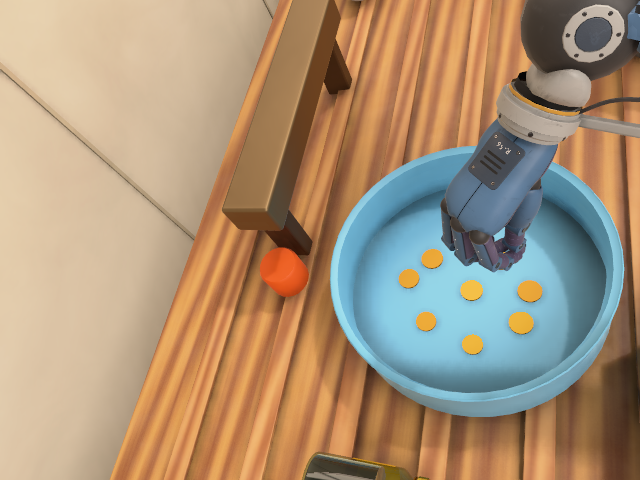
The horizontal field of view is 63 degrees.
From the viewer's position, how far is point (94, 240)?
3.796ft

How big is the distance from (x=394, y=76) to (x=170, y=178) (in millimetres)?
661

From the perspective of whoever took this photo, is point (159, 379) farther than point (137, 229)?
No

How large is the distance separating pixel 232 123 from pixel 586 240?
1179mm

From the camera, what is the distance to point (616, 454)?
0.622 metres

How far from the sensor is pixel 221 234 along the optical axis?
101.1 cm

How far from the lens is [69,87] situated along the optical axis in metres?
1.089

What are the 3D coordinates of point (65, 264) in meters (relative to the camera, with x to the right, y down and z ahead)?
(-0.531, 0.051, 1.089)

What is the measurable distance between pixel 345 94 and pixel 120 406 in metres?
0.886

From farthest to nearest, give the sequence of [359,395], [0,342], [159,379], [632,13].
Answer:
[0,342] → [159,379] → [359,395] → [632,13]

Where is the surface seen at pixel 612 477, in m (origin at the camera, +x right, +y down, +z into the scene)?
(0.344, 0.279, 0.613)

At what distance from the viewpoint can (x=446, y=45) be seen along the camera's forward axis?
3.427ft

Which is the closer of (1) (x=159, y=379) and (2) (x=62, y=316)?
(1) (x=159, y=379)

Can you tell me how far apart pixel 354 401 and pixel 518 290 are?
281mm

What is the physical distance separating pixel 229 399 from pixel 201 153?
862mm

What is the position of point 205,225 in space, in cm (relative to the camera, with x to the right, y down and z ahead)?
(-22.8, -2.9, 103.7)

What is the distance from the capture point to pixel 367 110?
103.4 centimetres

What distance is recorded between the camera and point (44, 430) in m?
1.051

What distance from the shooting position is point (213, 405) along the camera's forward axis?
33.05 inches

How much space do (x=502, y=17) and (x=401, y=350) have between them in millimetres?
701

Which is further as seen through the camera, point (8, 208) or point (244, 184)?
point (8, 208)

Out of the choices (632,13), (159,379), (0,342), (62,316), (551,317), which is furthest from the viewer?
(62,316)

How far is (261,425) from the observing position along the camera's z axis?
0.782 meters
